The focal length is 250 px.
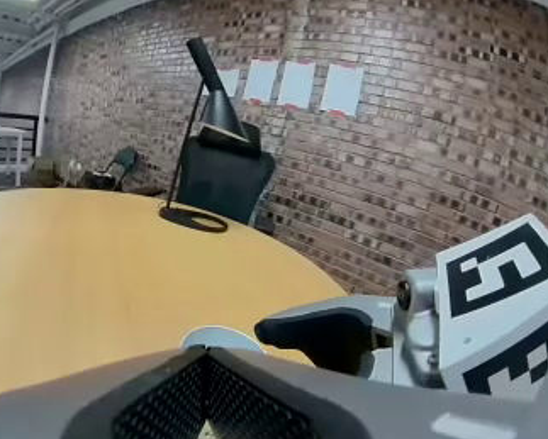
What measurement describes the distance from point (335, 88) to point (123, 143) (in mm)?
2140

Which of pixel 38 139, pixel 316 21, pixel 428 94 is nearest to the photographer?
pixel 428 94

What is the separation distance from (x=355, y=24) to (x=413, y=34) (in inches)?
14.10

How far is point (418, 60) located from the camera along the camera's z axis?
1.353 meters

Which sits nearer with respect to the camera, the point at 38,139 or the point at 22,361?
the point at 22,361

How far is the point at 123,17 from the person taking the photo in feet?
7.274

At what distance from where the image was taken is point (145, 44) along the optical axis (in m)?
2.117

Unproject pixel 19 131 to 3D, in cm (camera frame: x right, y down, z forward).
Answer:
(-321.2, -122.3, 218.2)

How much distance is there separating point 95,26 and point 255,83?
282.5cm

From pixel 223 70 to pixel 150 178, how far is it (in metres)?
1.193

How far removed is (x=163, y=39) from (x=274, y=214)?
2.005 meters

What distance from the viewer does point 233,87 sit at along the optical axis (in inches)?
70.88

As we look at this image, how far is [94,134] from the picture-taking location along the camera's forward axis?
2.564 metres

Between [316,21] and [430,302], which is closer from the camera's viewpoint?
[430,302]

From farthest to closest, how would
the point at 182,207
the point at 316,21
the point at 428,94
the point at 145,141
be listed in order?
the point at 145,141, the point at 316,21, the point at 428,94, the point at 182,207

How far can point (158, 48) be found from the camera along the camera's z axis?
205.2 cm

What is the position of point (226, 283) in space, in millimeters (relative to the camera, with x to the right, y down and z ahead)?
(-86, 122, 465)

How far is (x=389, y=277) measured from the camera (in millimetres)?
1542

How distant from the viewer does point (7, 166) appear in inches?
97.63

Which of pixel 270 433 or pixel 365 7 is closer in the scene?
pixel 270 433

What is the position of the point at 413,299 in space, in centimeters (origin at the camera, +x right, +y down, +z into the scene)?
(7.8, 4.3, 13.7)

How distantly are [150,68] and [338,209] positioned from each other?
86.24 inches

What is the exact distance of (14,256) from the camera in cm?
28.4
